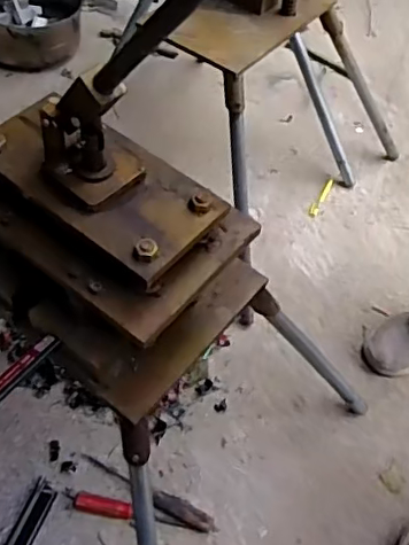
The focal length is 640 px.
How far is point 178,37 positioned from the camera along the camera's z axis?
3.486ft

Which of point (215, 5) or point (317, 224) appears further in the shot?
point (317, 224)

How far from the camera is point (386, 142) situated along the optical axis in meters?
1.461

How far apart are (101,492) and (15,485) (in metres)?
0.139

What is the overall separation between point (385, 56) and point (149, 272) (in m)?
1.319

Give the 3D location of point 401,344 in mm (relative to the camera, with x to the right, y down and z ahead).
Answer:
(349, 128, 1155)

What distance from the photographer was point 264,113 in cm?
156.4

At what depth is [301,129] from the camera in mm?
1524

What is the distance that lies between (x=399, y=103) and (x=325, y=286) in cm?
65.3

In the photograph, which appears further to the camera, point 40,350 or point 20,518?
point 20,518

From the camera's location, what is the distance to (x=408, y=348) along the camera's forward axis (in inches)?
45.52

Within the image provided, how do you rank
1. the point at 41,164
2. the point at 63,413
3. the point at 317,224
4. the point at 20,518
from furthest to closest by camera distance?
1. the point at 317,224
2. the point at 63,413
3. the point at 20,518
4. the point at 41,164

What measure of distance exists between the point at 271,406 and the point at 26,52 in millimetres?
1014

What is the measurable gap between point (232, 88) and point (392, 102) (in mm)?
746

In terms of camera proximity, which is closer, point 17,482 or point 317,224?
point 17,482

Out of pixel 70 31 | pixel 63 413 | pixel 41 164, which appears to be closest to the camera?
pixel 41 164

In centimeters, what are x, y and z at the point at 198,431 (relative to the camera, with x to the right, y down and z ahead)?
(-1.1, 26.3, 106.8)

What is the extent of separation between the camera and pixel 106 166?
689 mm

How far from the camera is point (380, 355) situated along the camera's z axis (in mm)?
1144

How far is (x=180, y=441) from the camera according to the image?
41.53 inches

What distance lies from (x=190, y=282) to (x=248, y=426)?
47.2 cm

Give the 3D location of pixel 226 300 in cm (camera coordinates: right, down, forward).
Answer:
(2.9, 3.5, 82.8)

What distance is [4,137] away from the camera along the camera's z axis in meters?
0.721
